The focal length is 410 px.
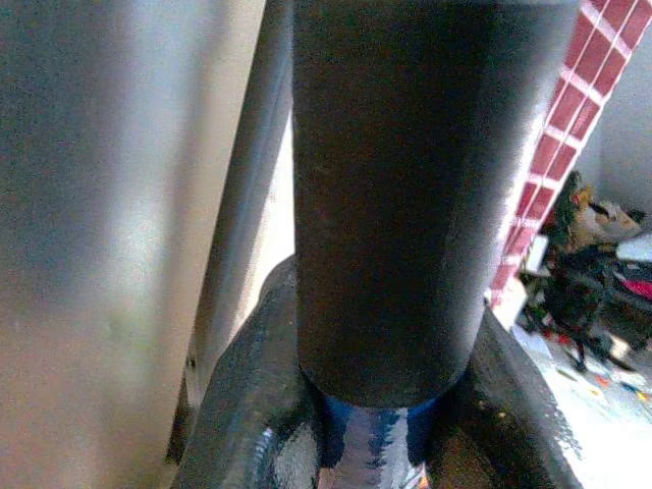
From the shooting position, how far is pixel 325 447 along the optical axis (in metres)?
0.07

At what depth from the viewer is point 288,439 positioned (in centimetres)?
5.6

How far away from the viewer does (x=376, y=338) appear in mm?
54

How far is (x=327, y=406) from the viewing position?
0.205ft

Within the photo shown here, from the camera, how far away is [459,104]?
0.162 feet

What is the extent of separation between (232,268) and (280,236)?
127 mm

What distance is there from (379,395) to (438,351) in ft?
0.04

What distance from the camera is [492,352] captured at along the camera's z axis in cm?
6.4

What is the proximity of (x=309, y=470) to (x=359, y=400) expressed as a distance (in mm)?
13

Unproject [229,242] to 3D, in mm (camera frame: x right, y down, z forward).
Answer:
(-171, 5, 728)

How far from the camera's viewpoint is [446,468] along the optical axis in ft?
0.22

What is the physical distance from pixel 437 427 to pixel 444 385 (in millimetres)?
10

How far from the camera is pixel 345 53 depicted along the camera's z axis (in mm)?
49

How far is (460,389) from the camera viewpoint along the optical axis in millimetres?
61

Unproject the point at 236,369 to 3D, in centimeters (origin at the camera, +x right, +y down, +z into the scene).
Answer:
(-1.3, 1.9, 6.2)

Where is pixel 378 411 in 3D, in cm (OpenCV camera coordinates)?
(0.8, 2.5, 6.1)

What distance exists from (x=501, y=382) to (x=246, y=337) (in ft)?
0.13
